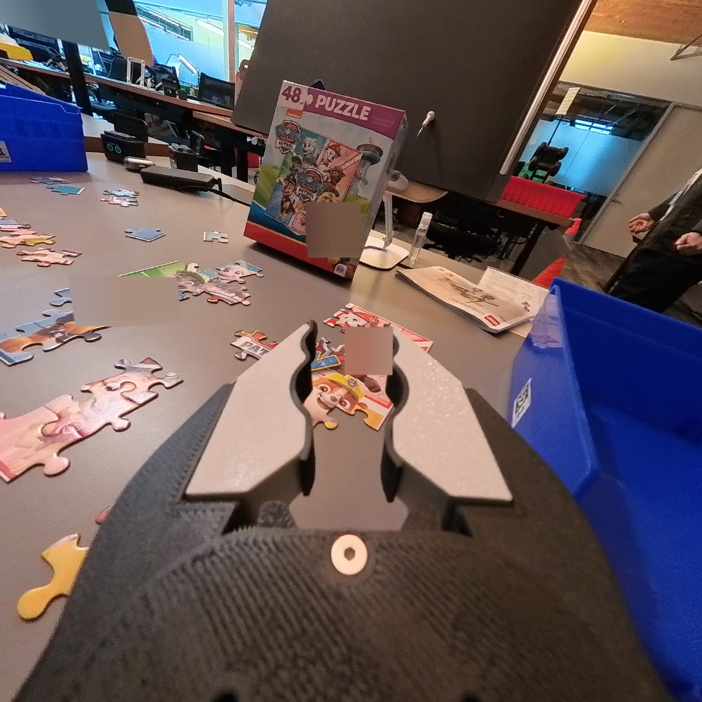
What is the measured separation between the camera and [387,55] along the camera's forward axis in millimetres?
411

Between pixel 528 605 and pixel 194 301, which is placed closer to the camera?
pixel 528 605

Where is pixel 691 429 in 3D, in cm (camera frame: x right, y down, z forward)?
(35.2, 8.1, 30.5)

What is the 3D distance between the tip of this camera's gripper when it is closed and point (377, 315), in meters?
0.230

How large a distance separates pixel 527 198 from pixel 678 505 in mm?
1604

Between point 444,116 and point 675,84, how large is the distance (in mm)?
7505

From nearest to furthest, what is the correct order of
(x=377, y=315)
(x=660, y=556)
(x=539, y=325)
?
(x=660, y=556)
(x=539, y=325)
(x=377, y=315)

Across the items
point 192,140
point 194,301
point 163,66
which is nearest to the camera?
point 194,301

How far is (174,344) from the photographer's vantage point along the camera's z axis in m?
0.254

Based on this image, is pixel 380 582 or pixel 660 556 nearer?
pixel 380 582

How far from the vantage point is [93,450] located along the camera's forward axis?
171mm

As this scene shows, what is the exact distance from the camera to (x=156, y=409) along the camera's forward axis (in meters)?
0.201

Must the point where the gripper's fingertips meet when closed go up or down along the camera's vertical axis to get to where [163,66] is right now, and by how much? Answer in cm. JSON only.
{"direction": "up", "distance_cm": 209.3}

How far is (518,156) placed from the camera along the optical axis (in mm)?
371

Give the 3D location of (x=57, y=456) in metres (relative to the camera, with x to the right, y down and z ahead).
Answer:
(-0.163, 0.059, 0.163)

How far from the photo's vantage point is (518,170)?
2.899 meters

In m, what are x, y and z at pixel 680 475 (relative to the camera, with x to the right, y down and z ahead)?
(0.292, 0.110, 0.261)

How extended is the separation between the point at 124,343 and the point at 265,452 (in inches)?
9.47

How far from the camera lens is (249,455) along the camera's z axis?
0.232 ft

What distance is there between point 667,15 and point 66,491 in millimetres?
7600

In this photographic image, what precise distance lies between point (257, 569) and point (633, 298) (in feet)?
7.111

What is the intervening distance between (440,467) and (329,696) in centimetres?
4.2

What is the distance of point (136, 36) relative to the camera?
199.2 cm

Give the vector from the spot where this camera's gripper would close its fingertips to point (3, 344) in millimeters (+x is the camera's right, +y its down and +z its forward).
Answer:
(-253, 10, 61)

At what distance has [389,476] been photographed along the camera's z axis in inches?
3.02

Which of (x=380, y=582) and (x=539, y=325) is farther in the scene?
(x=539, y=325)

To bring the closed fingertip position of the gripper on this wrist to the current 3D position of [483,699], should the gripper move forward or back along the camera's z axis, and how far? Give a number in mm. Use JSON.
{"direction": "back", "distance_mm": 116}
